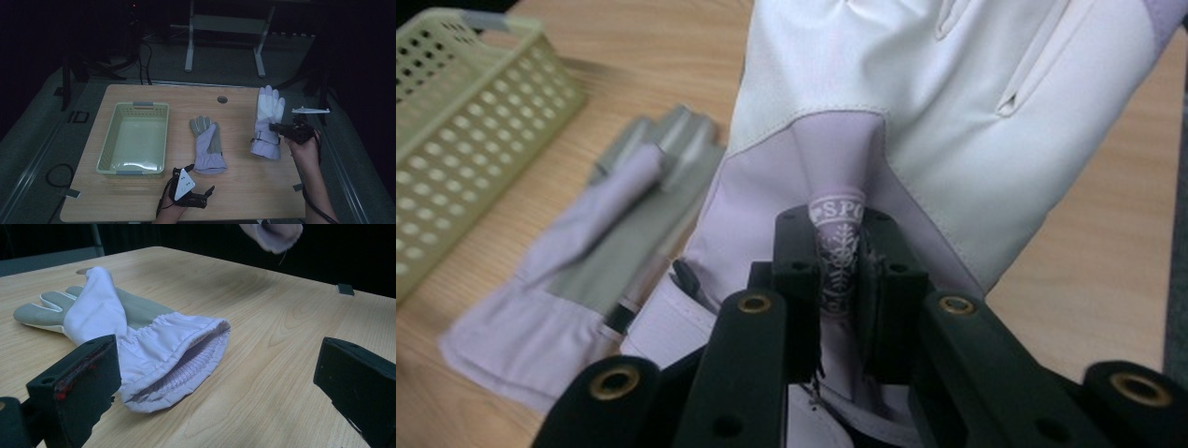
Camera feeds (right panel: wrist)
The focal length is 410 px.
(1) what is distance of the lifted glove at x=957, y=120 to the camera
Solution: 4.4 in
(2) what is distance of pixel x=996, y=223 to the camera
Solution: 4.6 in
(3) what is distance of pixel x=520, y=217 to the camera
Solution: 14.1 in
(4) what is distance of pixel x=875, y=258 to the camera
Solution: 3.3 in
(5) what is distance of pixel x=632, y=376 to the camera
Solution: 2.3 in
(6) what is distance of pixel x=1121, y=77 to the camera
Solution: 3.9 in
